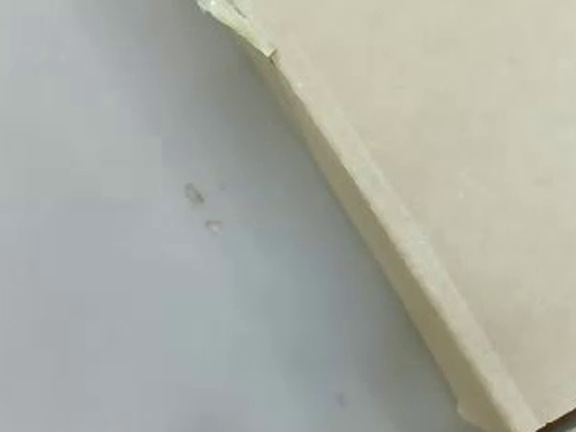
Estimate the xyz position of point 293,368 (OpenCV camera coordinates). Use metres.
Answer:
(0.002, 0.053, 0.238)

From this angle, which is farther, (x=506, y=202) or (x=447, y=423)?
(x=447, y=423)

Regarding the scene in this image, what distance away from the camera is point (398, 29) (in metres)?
0.144

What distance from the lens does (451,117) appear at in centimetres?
13.8

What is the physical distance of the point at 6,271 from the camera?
0.261 meters

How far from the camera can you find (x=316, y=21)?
14.7cm

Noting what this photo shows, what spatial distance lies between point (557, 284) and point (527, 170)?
24mm

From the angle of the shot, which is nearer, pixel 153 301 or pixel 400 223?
pixel 400 223

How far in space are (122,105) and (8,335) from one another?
0.335ft

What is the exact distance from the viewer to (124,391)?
24.4 cm

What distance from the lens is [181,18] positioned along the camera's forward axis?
275mm

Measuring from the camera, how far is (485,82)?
139 millimetres

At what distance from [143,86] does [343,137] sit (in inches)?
5.94

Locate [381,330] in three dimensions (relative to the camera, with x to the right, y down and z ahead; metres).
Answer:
(0.033, 0.040, 0.237)

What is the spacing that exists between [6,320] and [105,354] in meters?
0.046

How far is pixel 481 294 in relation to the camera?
5.12 inches

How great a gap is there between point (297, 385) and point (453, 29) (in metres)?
0.141

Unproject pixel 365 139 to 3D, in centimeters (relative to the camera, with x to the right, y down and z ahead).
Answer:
(1.6, -1.6, 14.0)

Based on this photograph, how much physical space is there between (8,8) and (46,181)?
0.294ft

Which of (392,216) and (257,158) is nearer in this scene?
(392,216)

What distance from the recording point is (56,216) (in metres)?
0.263
